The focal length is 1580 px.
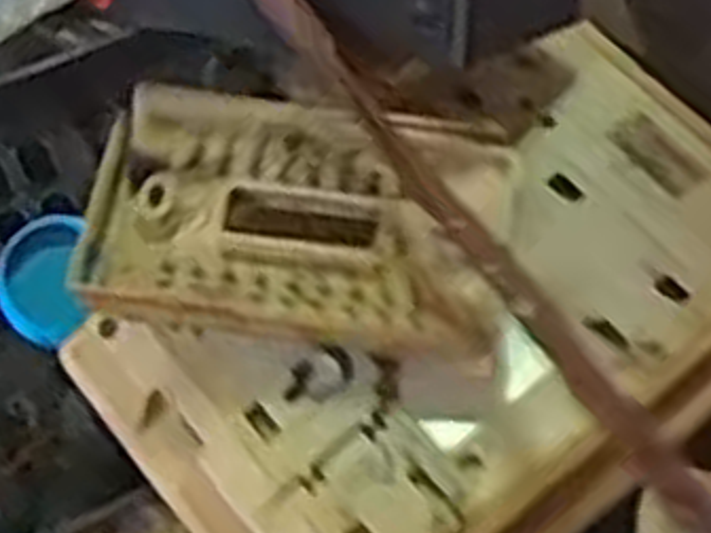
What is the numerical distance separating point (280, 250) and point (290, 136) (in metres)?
0.04

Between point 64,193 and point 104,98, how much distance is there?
0.03 meters

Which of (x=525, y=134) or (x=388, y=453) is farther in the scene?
(x=525, y=134)

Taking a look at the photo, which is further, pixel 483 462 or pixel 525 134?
pixel 525 134

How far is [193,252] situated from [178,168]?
26 millimetres

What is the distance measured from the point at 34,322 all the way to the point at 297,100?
110 millimetres

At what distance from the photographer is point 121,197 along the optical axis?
444 mm

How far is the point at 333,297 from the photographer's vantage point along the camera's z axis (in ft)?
1.44

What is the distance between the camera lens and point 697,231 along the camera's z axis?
461mm

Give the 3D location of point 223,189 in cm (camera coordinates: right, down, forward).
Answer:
(-3.8, -2.2, 45.3)

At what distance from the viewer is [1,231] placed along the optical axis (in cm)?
50.0

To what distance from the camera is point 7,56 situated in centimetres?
49.7

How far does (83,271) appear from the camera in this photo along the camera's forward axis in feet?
1.41

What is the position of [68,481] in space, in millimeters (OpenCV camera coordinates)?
(-85, 64, 470)

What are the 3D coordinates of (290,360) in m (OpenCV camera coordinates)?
(-0.018, 0.026, 0.446)

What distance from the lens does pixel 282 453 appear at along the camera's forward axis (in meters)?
0.44

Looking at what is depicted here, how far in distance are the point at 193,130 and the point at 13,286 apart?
0.280 feet

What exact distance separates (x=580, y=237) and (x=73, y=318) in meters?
0.16

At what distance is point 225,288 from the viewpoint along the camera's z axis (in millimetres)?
440

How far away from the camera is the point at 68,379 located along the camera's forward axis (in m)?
0.49
